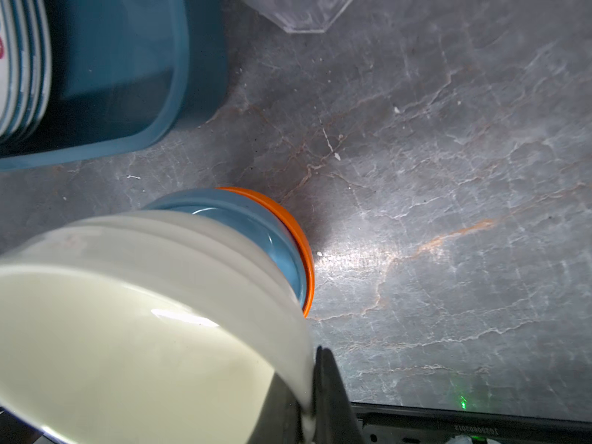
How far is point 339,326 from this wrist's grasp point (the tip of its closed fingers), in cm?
14.7

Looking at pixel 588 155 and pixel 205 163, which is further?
pixel 205 163

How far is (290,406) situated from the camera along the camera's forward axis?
68 millimetres

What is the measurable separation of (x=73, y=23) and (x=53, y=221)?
199mm

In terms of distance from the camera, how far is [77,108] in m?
0.229

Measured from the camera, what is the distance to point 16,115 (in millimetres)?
195

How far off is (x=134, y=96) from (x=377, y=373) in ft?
1.034

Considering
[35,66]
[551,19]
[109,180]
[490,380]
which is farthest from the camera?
[109,180]

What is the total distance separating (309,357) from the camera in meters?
0.080

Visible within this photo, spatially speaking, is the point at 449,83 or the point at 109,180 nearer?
the point at 449,83

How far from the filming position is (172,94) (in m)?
0.127

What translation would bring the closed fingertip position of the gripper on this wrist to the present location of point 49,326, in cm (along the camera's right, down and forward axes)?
(-9.7, -1.2, 0.4)

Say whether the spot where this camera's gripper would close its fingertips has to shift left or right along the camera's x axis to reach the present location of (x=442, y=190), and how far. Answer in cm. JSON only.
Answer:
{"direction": "right", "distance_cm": 10.2}

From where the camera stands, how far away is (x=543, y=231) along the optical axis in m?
0.163

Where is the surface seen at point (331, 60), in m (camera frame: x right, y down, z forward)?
(0.024, -0.102, 0.167)

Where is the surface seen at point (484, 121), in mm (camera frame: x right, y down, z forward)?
(120, -60, 154)

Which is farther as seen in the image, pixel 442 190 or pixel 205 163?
pixel 205 163

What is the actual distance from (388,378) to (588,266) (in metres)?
0.171

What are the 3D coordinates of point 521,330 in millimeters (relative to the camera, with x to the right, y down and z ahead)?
(174, 78, 186)

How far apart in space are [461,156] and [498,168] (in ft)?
0.078

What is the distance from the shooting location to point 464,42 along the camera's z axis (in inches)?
5.71

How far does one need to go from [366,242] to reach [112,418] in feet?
0.572

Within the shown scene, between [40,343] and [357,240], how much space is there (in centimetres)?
18.2

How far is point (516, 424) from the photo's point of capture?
20.8 centimetres

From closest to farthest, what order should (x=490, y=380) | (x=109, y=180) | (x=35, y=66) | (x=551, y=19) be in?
(x=551, y=19) < (x=35, y=66) < (x=490, y=380) < (x=109, y=180)

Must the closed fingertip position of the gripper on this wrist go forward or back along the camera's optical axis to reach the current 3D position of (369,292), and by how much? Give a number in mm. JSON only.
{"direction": "forward", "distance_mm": 117}

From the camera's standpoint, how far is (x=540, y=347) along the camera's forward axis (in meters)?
0.186
